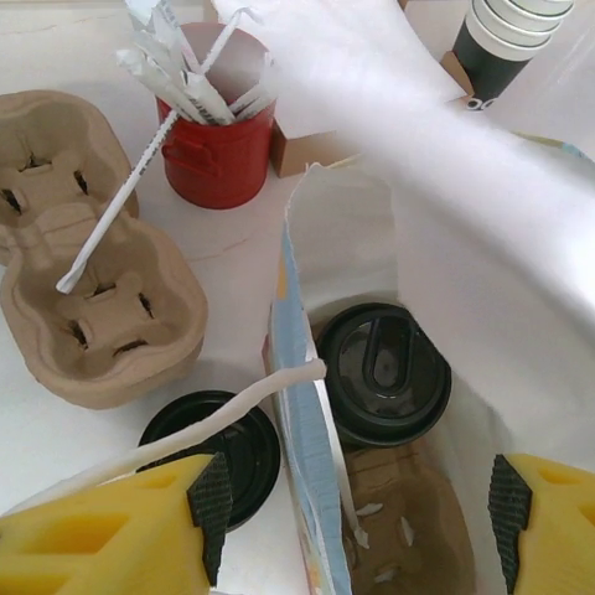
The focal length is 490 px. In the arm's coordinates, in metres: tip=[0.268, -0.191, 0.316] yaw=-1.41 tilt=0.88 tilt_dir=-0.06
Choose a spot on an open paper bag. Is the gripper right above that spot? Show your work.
Open paper bag: pixel (305, 427)
Going straight down, the gripper lands at: (314, 487)
Error right in the picture ≈ -0.003 m
Error up in the picture ≈ 0.017 m
Picture right, in the arm's axes = (cos(yaw), sin(yaw)) = (cos(-1.41), sin(-1.41)) = (0.160, -0.987)
Picture up, in the arm's axes = (-sin(yaw), cos(yaw)) = (0.987, 0.160)
Move = error right × picture right + error up × picture up = -0.003 × (0.160, -0.987) + 0.017 × (0.987, 0.160) = (0.016, 0.006) m
Goal = tip + move = (0.268, -0.191) + (0.016, 0.006) = (0.284, -0.185) m
Length of the move = √(0.016² + 0.006²) = 0.017 m
Lined up (within 0.02 m)? 0.017 < 0.02, so yes
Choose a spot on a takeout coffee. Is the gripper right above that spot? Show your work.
Takeout coffee: pixel (382, 373)
Going straight down, the gripper lands at: (314, 487)
Error right in the picture ≈ 0.061 m
Error up in the picture ≈ 0.067 m
Picture right, in the arm's axes = (cos(yaw), sin(yaw)) = (cos(-1.41), sin(-1.41)) = (0.160, -0.987)
Picture up, in the arm's axes = (-sin(yaw), cos(yaw)) = (0.987, 0.160)
Move = error right × picture right + error up × picture up = 0.061 × (0.160, -0.987) + 0.067 × (0.987, 0.160) = (0.076, -0.049) m
Goal = tip + move = (0.268, -0.191) + (0.076, -0.049) = (0.344, -0.240) m
Length of the move = √(0.076² + (-0.049)²) = 0.090 m
Lined up (within 0.02 m)? 0.090 ≥ 0.02, so no
